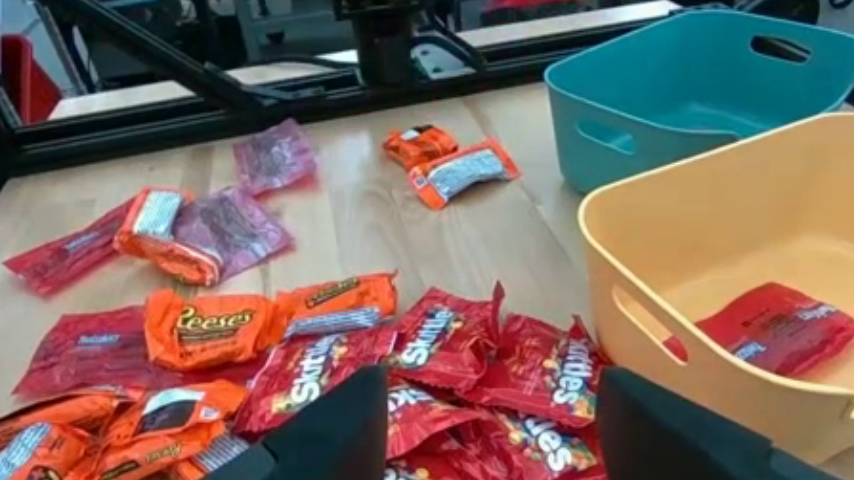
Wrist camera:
Give the depth of the orange candy packet at pixel x=207, y=331 relative to the camera.
34.2 cm
Figure out the distance from the fingertips to the orange bin at pixel x=851, y=207.
34.3 cm
Give the lateral move that would center the gripper on the orange candy packet at pixel x=207, y=331.
13.8 cm left
